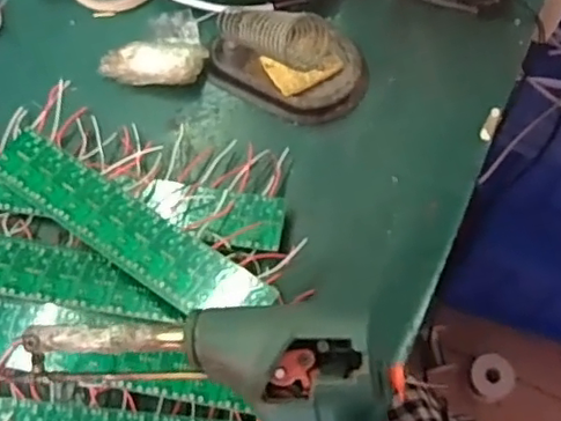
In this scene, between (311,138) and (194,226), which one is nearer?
(194,226)

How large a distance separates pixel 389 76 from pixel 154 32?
0.578 feet

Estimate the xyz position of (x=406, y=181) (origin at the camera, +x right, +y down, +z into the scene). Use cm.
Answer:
(8.3, -2.0, 44.4)

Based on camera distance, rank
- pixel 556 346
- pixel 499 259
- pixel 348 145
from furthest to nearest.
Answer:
pixel 556 346 → pixel 499 259 → pixel 348 145

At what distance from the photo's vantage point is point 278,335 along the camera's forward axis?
299 mm

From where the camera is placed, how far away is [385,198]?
0.444 metres

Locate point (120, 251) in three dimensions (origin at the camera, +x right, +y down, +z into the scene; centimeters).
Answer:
(-9.4, 2.4, 40.3)

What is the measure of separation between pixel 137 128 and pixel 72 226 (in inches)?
3.38

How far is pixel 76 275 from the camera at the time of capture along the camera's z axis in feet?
1.317

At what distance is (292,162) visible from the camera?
457 millimetres

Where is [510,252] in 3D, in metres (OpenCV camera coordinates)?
(0.348, 0.062, 1.026)

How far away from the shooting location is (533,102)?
77.7cm

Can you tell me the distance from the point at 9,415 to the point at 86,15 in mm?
288

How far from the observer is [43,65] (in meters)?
0.497

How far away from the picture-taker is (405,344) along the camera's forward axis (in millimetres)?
403

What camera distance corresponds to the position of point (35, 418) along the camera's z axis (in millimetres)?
392

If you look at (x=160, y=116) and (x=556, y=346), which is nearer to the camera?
(x=160, y=116)

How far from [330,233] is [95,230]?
14.8cm

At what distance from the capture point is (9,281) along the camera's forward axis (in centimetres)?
39.1

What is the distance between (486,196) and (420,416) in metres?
0.433

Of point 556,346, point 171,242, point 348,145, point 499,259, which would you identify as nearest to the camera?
point 171,242

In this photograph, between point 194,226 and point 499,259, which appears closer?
point 194,226

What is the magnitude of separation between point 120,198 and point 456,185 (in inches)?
8.47
